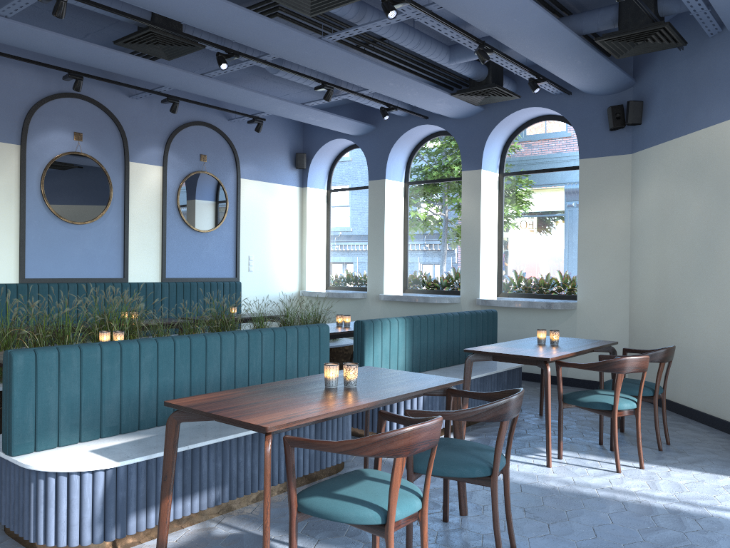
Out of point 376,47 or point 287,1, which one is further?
point 376,47

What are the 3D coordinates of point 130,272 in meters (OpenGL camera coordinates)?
(-2.98, 0.02, -8.05)

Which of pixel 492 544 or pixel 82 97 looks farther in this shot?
pixel 82 97

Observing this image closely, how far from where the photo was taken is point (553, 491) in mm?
3899

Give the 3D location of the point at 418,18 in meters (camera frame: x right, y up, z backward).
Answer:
(0.46, 2.16, -5.36)

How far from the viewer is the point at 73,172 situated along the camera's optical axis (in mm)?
7447

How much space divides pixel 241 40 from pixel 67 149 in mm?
3020

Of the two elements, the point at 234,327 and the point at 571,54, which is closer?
the point at 571,54

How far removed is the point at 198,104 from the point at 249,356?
5.12 metres

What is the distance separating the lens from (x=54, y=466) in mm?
2859

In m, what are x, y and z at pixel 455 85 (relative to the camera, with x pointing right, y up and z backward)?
(1.20, 2.49, -8.34)

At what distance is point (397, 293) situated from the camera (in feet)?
30.8

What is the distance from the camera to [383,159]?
9.31 m

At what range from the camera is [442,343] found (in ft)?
19.2

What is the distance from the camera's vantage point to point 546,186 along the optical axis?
27.0 feet

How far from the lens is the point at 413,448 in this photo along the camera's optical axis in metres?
2.32

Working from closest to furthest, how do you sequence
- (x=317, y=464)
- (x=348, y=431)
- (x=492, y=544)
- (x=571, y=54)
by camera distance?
(x=492, y=544) → (x=317, y=464) → (x=348, y=431) → (x=571, y=54)

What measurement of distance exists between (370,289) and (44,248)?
4384 millimetres

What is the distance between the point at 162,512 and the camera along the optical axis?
2831 mm

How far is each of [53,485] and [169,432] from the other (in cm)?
60

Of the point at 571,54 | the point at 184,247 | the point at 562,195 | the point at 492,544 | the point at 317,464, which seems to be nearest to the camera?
the point at 492,544

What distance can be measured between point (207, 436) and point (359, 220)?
710cm

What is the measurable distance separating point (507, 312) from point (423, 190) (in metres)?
2.42
